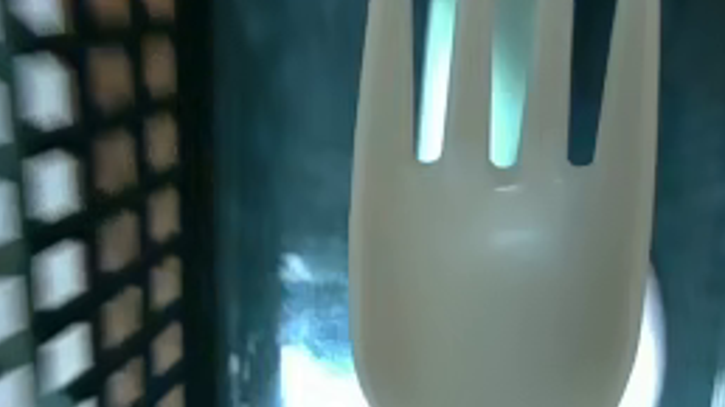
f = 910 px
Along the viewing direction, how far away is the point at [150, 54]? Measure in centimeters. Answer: 15 cm
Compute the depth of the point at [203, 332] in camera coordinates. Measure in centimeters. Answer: 17 cm
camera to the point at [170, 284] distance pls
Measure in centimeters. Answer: 16 cm
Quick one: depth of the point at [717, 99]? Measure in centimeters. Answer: 15 cm
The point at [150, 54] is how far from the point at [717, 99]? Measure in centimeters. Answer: 9 cm
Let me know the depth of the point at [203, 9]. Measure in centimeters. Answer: 16 cm
